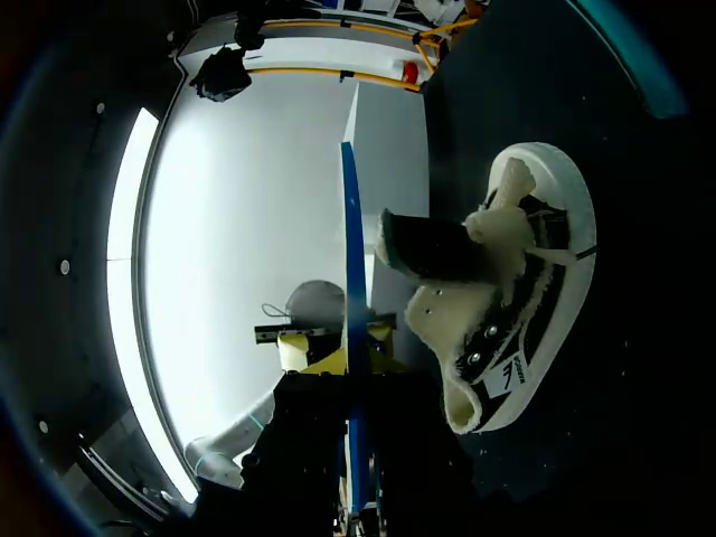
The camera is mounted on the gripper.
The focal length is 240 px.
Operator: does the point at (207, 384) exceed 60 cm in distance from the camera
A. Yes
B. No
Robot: A. Yes
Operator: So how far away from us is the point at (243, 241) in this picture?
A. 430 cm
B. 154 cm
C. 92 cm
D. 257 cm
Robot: B. 154 cm
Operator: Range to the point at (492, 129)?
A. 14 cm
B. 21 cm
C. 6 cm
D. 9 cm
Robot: B. 21 cm
